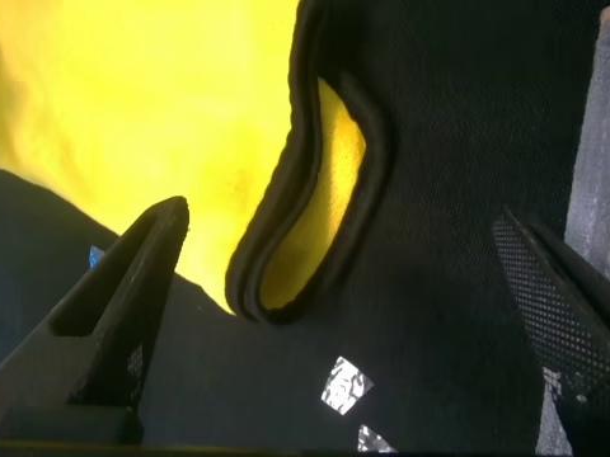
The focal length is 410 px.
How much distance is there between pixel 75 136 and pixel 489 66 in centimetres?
23.8

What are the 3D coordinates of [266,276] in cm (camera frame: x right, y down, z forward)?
(-1.9, 2.4, 20.8)

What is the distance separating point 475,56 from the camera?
155 millimetres

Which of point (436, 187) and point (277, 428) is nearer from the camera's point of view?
point (436, 187)

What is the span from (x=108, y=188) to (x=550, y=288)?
0.777ft

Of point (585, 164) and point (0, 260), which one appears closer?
point (585, 164)

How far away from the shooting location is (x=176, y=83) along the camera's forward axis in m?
0.21

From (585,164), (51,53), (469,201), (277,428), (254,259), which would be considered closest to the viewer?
(585,164)

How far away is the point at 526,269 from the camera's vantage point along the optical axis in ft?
0.34

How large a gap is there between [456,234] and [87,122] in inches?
8.83

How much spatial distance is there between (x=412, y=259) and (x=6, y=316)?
37.8 centimetres

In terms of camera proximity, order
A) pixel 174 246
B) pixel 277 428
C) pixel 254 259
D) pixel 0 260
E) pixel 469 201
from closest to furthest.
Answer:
pixel 174 246 → pixel 469 201 → pixel 254 259 → pixel 277 428 → pixel 0 260

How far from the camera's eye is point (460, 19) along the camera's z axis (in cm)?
15.6

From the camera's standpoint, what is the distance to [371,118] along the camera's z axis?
0.17m

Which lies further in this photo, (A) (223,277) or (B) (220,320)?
(B) (220,320)

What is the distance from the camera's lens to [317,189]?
190 mm

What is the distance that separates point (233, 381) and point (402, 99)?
7.00 inches

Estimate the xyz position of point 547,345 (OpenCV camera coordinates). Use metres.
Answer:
(0.057, 0.028, 0.096)

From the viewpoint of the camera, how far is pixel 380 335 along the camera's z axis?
18.8cm

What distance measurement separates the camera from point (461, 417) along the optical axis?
17.3 cm

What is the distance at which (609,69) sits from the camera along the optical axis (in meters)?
0.12

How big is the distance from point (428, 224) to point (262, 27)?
0.11 meters

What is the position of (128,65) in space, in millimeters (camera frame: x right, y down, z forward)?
(-97, -90, 227)
